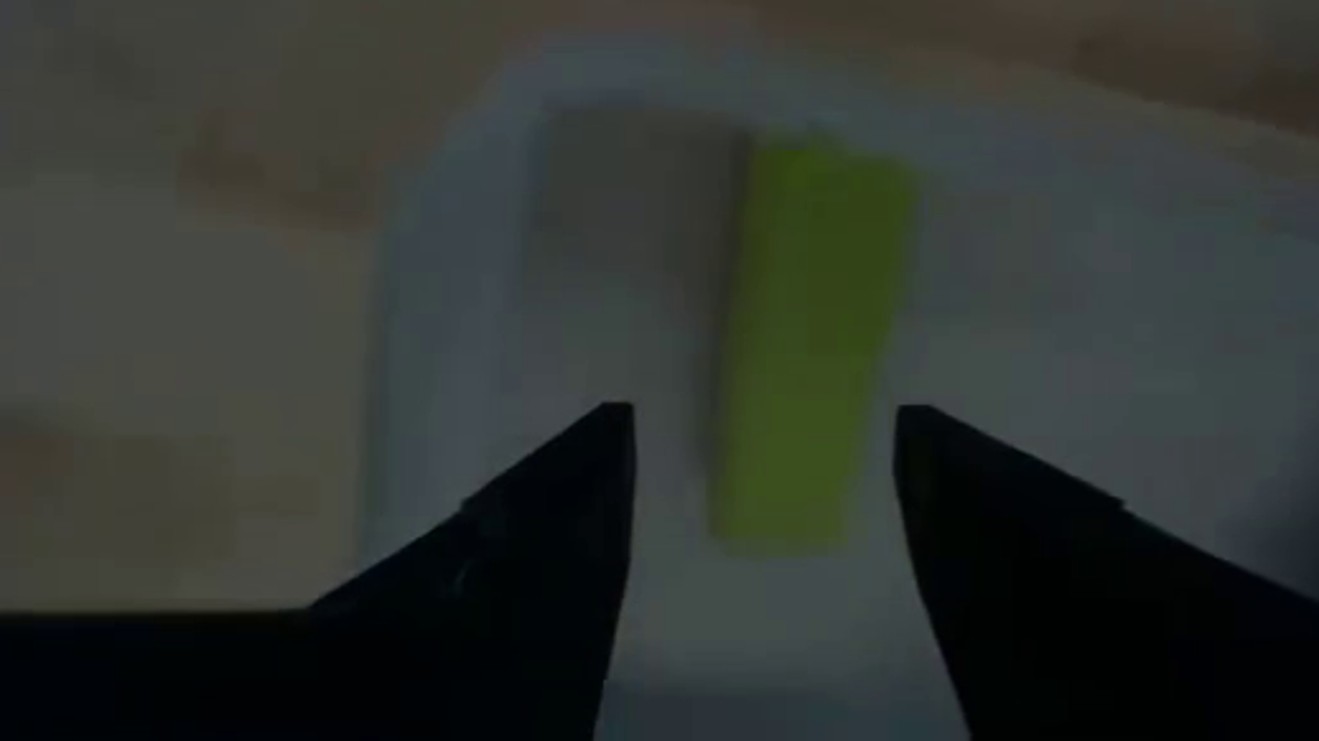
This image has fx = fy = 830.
(1) Ignore everything else; how wide is the yellow-green block at pixel x=818, y=283?
A: 4.0 cm
B: 2.8 cm
Solution: B: 2.8 cm
(2) How far is the yellow-green block at pixel x=818, y=283 from where the picture was taken?
A: 6.8 cm
B: 14.1 cm
C: 3.2 cm
Solution: B: 14.1 cm
